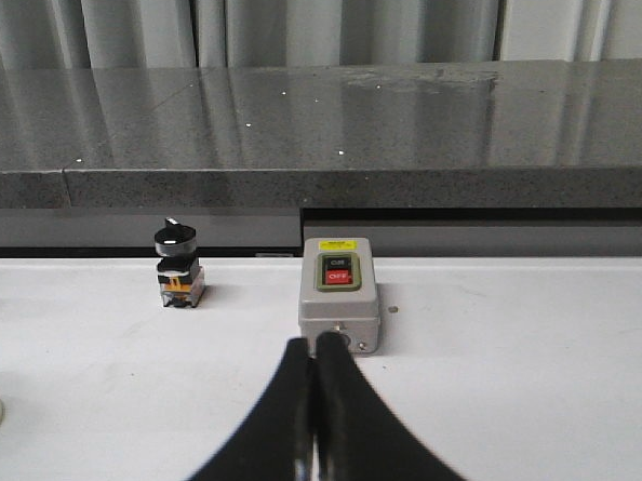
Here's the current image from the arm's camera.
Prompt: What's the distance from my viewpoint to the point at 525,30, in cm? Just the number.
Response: 103.8

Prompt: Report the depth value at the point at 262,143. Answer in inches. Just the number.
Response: 22.7

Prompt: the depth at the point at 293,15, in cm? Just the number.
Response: 108.2

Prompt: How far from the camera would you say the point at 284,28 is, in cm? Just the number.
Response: 110.1

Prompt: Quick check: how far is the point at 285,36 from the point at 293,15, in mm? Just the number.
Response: 44

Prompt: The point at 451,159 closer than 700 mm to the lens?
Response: yes

